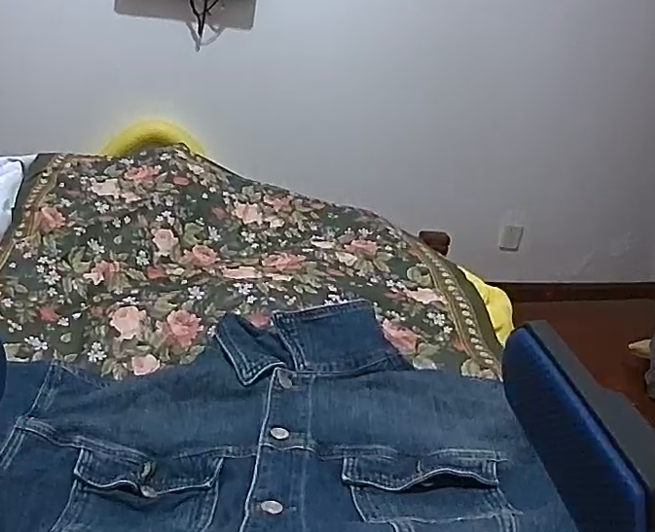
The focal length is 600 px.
- When you look at this picture and think about how far things are from the camera, which would you say is nearer, the surface at (435,93) or the blue denim jacket at (251,520)?
- The blue denim jacket at (251,520)
- Which is the far one, the surface at (368,401) or the surface at (318,64)?
- The surface at (318,64)
- Give me the depth of the surface at (225,150). Report lengths in feet. Round it.
- 6 ft
- What's the depth of the surface at (468,185) in this frame, in feet? Round it.
- 7 ft
- Could you estimate how far the surface at (504,135) is from the camera, in feet? Round it.
- 7 ft
- What is the Euclidean distance between the surface at (225,150) and the blue denim jacket at (251,520), in feet? Round it.
- 5 ft
